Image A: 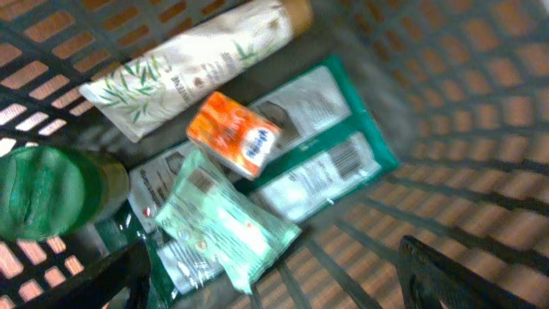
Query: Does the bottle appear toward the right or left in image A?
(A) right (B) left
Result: (B)
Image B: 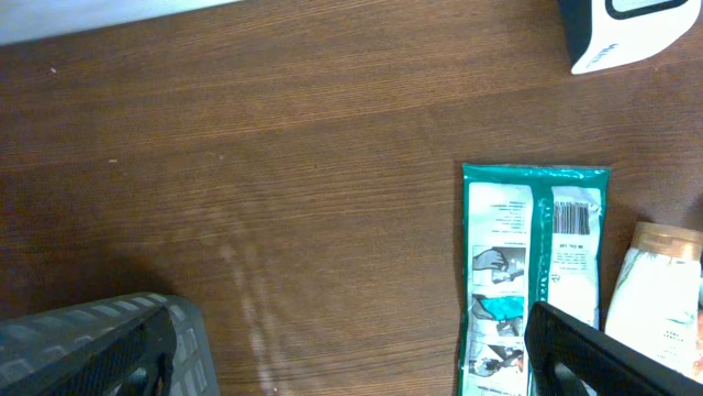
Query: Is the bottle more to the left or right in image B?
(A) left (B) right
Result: (B)
